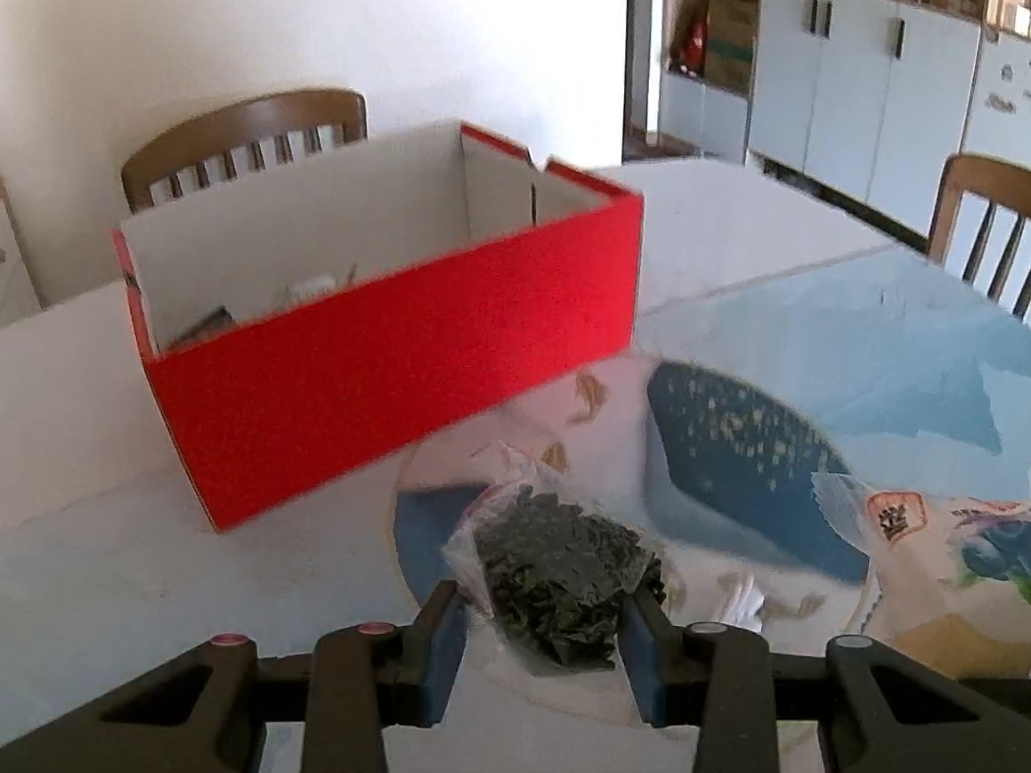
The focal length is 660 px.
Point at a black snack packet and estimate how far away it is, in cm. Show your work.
Location: (559, 569)
Edge pixels: (514, 636), (604, 518)
Size in the image = sqrt((604 - 514)^2 + (636 - 518)^2) = 148 px
True size: about 3.3 cm
Distance from the camera = focal length * true size / size in the image = 660 * 3.3 / 148 = 14.7 cm
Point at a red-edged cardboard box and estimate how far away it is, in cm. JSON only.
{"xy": [485, 276], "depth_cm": 31.8}
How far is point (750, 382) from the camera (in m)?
0.40
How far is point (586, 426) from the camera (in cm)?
36.3
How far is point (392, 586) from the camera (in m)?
0.28
